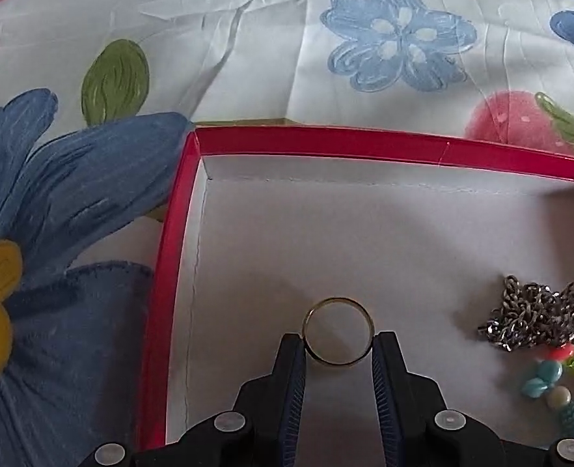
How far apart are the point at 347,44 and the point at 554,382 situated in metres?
0.228

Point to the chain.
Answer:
[539, 311]

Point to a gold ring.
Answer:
(338, 332)

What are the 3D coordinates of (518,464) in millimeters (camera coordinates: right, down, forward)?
(45, 47, 61)

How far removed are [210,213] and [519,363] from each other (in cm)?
13.0

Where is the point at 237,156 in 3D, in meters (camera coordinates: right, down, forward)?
(-0.019, -0.029, 0.151)

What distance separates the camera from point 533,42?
0.819ft

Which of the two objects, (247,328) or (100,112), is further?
(100,112)

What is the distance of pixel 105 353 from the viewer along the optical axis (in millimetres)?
129

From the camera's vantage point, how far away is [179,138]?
19.0cm

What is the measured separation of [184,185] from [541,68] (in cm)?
26.6

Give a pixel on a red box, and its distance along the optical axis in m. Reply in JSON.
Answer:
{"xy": [488, 165], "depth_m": 0.153}

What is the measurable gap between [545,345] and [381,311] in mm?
68

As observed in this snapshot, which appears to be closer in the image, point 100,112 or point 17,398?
point 17,398

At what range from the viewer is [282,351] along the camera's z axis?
0.110m

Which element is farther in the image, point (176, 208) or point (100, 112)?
point (100, 112)

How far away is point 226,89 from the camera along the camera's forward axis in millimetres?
221

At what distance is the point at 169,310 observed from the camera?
117 millimetres

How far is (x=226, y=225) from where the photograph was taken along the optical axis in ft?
0.487

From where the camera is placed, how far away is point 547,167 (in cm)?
15.2
